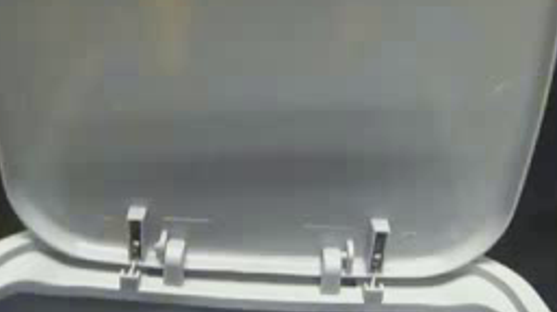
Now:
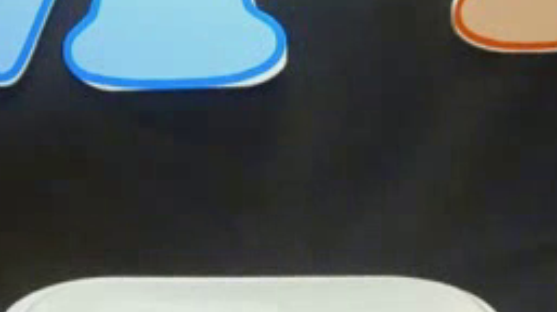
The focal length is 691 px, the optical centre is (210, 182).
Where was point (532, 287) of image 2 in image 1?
out of view
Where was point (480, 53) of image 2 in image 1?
out of view
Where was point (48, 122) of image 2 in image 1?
hidden
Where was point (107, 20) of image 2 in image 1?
out of view
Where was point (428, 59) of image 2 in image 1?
out of view
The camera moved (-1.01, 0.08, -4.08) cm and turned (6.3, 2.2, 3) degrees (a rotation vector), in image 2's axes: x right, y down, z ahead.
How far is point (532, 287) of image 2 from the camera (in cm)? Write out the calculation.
Same point in image 1: out of view, so can't triangulate
Depth by eye ≈ 54.3 cm
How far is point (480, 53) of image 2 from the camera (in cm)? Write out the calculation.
Same point in image 1: out of view, so can't triangulate
Depth by eye ≈ 47.7 cm
